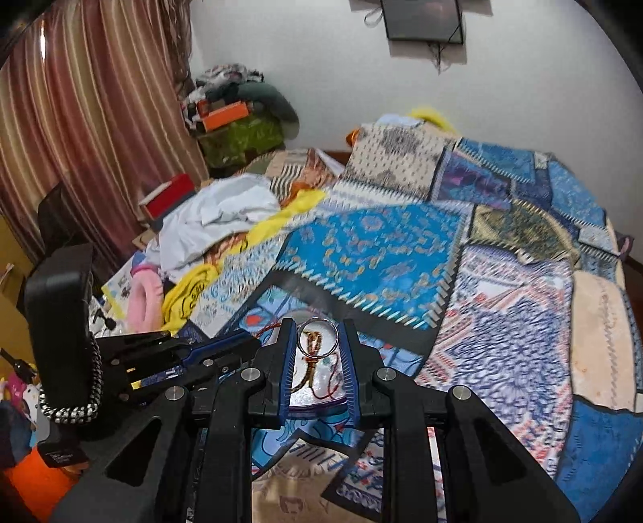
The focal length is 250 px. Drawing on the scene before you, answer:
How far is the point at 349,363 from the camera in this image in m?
0.09

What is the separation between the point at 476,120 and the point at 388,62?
56.1 cm

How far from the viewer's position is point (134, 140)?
118.6 centimetres

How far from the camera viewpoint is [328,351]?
0.21 meters

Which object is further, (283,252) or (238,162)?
(238,162)

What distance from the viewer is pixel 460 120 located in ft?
3.26

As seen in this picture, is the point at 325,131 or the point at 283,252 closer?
the point at 283,252

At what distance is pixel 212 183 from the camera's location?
0.90 m

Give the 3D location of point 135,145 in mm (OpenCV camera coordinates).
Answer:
(-1196, -810, 1209)

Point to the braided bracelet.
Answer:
[312, 353]

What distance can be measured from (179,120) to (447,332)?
190.1 cm

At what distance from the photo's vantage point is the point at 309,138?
1580 millimetres

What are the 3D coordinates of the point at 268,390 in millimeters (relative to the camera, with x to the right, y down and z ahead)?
(-15, 41, 75)

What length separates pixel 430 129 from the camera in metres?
0.57

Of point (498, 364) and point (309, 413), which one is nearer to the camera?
point (498, 364)

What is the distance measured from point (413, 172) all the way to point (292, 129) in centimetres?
138.4

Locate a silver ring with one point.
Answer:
(328, 324)

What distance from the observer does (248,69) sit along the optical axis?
1.21 metres

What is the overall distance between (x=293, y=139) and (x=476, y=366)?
182.5 cm

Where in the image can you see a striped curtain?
(80, 120)
